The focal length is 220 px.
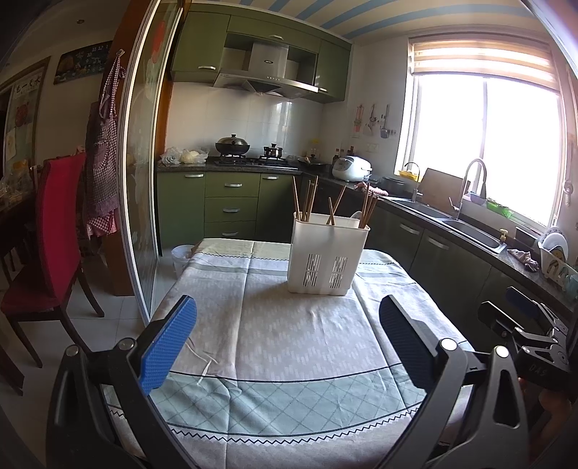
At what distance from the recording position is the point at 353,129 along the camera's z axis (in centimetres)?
202.1

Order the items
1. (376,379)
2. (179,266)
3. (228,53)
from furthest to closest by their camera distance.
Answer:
(228,53) → (179,266) → (376,379)

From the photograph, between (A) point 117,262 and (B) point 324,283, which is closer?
(B) point 324,283

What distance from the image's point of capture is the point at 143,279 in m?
1.035

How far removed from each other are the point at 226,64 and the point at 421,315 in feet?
8.059

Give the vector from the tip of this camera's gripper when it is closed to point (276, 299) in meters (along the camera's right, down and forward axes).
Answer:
(-0.021, 0.088, 0.290)

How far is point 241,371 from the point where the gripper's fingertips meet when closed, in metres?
0.208

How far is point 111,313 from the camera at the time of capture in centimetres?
101.9

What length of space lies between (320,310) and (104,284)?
5.495 feet

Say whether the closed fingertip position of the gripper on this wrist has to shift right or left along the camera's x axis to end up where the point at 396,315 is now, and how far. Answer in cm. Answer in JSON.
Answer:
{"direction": "right", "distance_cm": 5.1}

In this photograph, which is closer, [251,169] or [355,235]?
[355,235]

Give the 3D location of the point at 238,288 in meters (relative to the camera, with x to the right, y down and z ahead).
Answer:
(-0.100, 0.106, 0.437)

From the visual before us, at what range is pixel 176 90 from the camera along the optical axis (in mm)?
1621

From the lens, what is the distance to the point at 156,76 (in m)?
0.948

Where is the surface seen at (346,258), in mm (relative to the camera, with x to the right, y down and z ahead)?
(113, 43, 417)

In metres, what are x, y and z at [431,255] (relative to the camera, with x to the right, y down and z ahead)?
(0.687, 0.092, 0.897)

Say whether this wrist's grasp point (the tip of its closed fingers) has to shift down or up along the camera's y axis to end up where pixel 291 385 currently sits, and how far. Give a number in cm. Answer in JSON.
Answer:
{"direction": "down", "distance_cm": 16.4}

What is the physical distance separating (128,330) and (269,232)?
1.484 meters

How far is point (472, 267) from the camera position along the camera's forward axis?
2.290 ft

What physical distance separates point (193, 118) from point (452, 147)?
2.297 meters

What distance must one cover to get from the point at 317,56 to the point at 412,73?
938mm

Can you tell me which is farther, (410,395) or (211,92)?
(211,92)

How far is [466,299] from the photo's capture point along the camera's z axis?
0.715 metres

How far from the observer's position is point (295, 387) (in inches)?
9.71

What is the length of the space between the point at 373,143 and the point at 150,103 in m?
1.847

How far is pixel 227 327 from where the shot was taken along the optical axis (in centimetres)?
33.4

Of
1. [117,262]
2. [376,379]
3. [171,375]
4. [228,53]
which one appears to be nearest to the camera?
[171,375]
